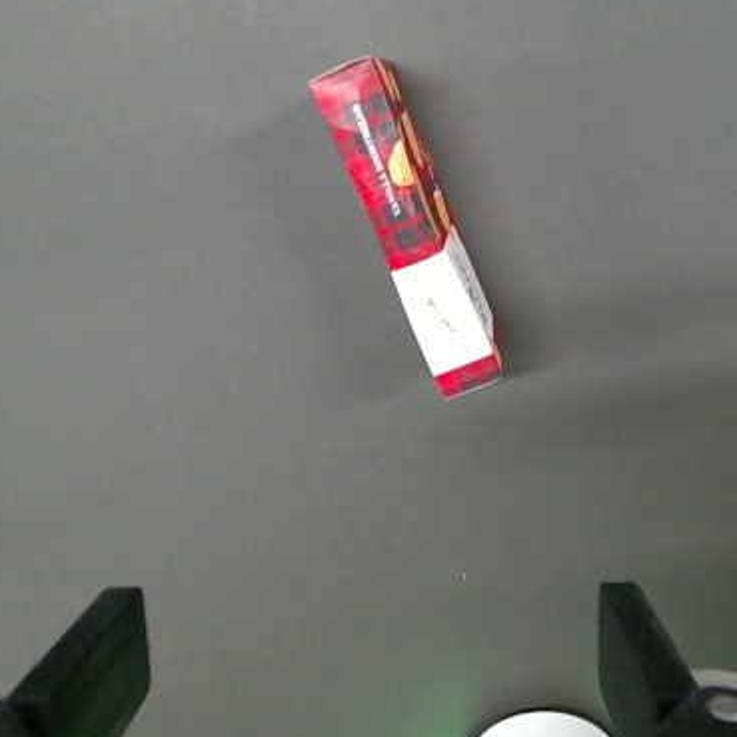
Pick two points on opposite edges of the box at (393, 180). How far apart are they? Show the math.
Actual size: about 21.2 cm
Edges: (345, 65), (479, 385)
Apparent size = sqrt((479 - 345)^2 + (385 - 65)^2) = 347 px
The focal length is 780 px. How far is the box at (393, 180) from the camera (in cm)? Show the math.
Depth = focal length * actual size / apparent size = 780 * 21.2 / 347 = 47.7 cm
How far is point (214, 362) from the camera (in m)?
0.610
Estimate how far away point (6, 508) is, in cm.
65.7
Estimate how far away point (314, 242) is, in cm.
57.9
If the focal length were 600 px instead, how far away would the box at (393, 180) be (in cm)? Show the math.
Depth = focal length * actual size / apparent size = 600 * 21.2 / 347 = 36.7 cm
